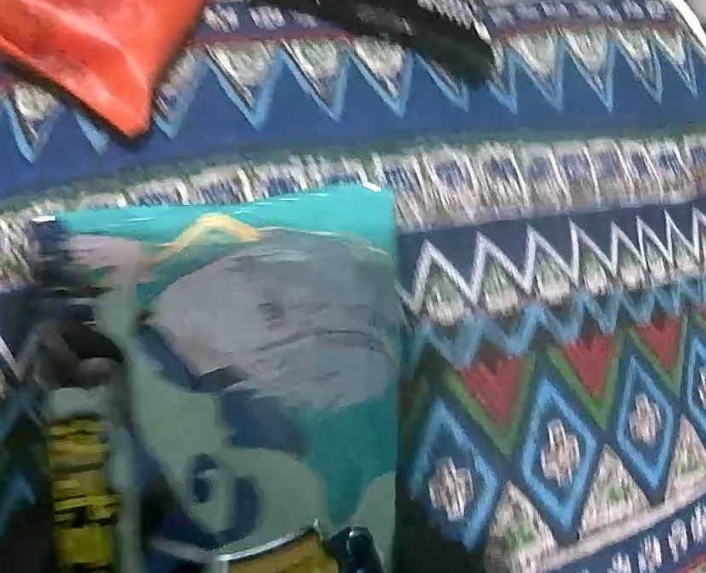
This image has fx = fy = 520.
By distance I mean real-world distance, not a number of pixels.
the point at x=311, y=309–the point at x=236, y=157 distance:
72 mm.
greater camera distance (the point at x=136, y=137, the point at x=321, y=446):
The point at x=136, y=137.
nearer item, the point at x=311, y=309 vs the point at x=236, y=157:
The point at x=311, y=309.
